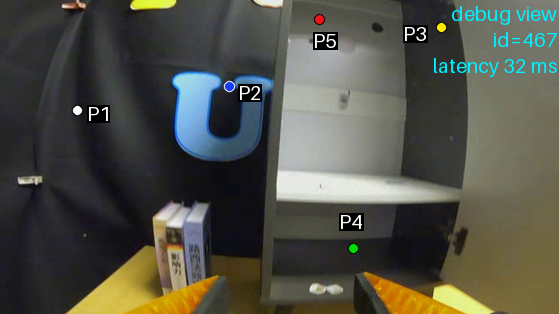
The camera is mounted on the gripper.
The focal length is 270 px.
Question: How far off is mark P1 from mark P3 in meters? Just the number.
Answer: 1.120

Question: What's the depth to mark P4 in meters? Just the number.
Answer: 0.593

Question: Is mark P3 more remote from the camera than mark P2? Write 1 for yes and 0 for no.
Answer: 0

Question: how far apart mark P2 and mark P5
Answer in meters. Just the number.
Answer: 0.360

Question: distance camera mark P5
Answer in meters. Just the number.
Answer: 0.659

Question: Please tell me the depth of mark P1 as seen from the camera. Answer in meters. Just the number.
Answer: 0.718

